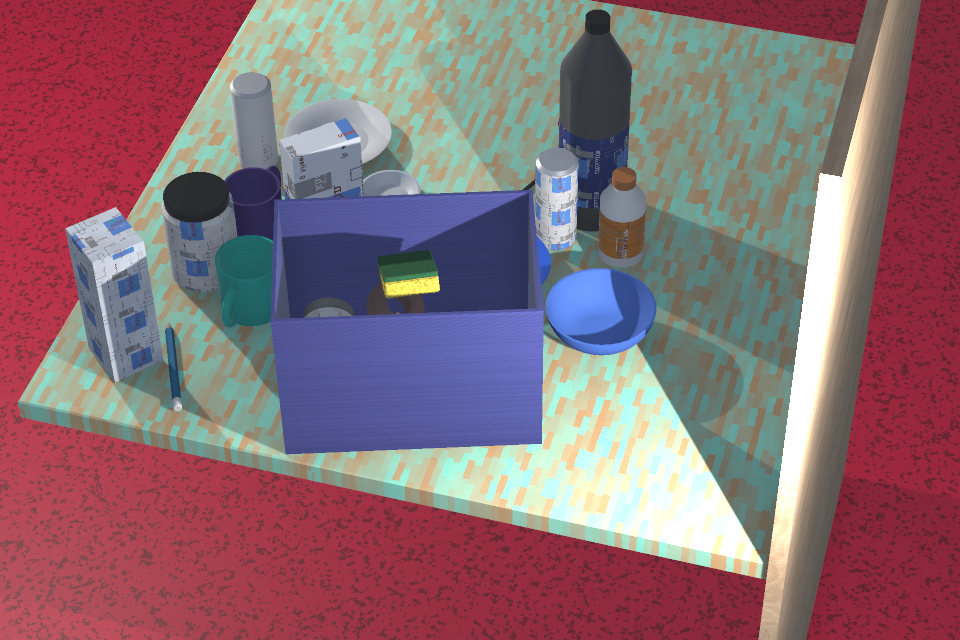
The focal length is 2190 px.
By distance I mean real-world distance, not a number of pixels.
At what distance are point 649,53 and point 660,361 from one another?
59.9 centimetres

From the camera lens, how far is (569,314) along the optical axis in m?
2.697

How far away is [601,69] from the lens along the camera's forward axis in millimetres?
2643

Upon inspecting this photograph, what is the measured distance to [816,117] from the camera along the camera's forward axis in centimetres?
297.1

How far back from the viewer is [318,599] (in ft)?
11.653

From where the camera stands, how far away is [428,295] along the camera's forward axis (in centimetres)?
265.3

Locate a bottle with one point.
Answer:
(622, 220)

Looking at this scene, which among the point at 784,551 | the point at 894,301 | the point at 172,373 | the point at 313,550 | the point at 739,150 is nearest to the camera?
the point at 784,551

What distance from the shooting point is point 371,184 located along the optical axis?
2871 mm

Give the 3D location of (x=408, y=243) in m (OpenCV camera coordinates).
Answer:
(-0.085, -0.091, 2.590)

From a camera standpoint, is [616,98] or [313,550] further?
[313,550]

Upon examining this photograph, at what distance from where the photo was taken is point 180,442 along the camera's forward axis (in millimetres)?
2582

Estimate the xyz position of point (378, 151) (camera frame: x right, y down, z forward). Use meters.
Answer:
(-0.135, -0.224, 2.906)

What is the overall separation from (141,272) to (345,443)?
0.310 meters

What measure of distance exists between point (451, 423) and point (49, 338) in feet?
5.361

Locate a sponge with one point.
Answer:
(408,274)

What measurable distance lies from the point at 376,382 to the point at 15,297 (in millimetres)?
1750

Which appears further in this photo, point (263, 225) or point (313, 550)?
point (313, 550)

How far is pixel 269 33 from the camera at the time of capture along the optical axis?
3.115 metres
